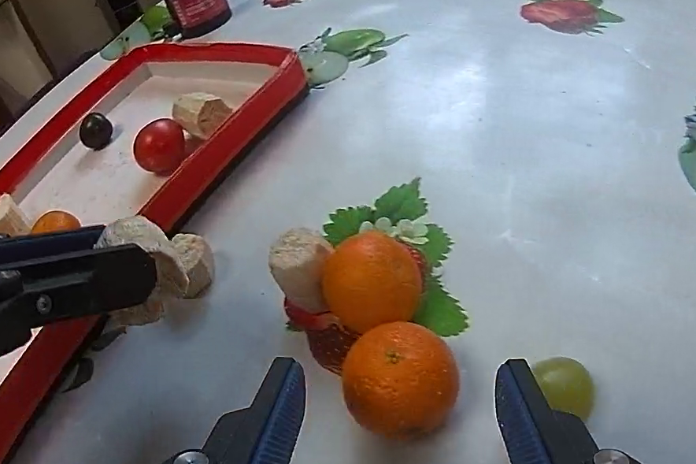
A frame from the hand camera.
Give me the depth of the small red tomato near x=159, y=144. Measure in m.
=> 0.249 m
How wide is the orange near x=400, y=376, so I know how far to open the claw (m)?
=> 0.034 m
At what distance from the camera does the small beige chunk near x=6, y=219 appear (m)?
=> 0.239 m
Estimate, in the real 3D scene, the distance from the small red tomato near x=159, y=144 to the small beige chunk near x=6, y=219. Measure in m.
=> 0.125 m
